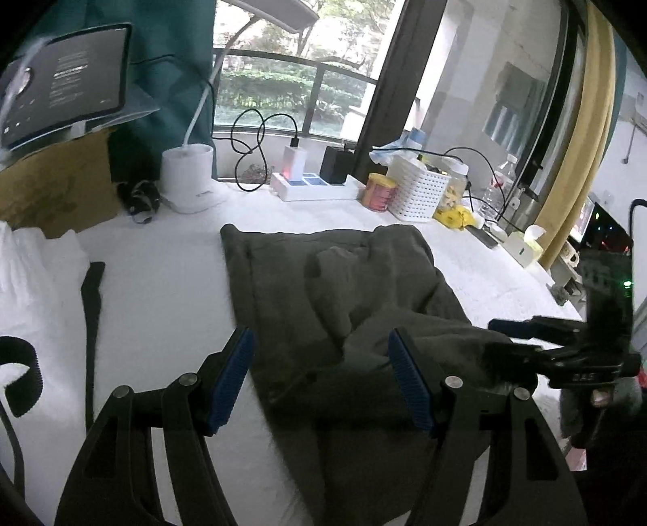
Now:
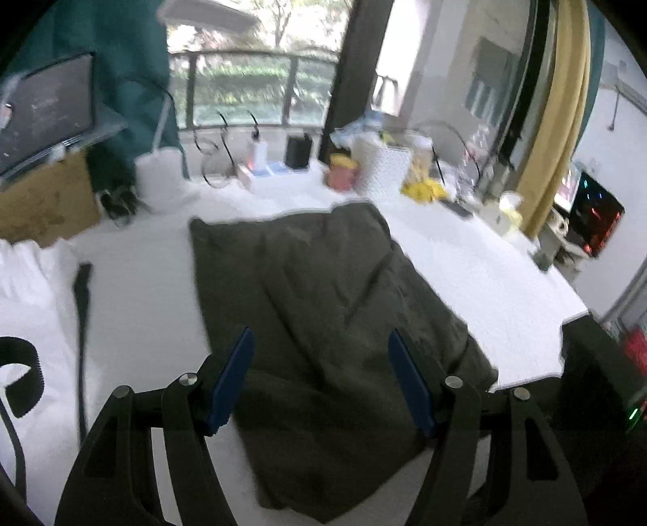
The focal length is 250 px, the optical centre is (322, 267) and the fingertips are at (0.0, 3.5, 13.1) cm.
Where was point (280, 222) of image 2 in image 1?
[322, 237]
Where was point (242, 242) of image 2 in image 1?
[283, 257]
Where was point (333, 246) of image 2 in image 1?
[379, 269]
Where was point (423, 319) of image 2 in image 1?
[461, 343]
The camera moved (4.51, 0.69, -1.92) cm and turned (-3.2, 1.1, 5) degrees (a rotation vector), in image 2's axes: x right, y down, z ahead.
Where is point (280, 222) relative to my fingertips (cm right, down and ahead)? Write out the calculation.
Match in image 1: (322, 237)
Lens distortion: small
Corrected for the turn = (322, 237) rotated by (3.2, -1.1, -5) degrees = (314, 223)
Shift in x = 314 − 280 = 34 px
Pixels from centre = 314 − 322 = -8 px
Depth = (focal length × move right − pixels from centre × move ahead) ÷ shift = (250 × 4.51 − (-8) × (-1.92)) ÷ 34 = (1127.5 − 15.36) ÷ 34 = 1112.14 ÷ 34 = 32.7 cm
Right of the camera ≈ -5.6 cm
Down from the camera ≈ -6.1 cm
Offset = (right, down, depth) − fingertips = (-5.6, -6.1, 32.7) − (0.0, 3.5, 13.1) = (-5.6, -9.6, 19.6) cm
Between the fingers? no
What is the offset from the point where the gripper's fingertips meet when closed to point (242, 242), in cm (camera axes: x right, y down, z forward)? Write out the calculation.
Match in image 1: (283, 257)
Lens distortion: too large to triangulate
Estimated depth ≈ 28.1 cm
Right of the camera ≈ -9.4 cm
Down from the camera ≈ -3.0 cm
Offset = (right, down, depth) − fingertips = (-9.4, -3.0, 28.1) − (0.0, 3.5, 13.1) = (-9.4, -6.5, 15.0) cm
Between the fingers? no
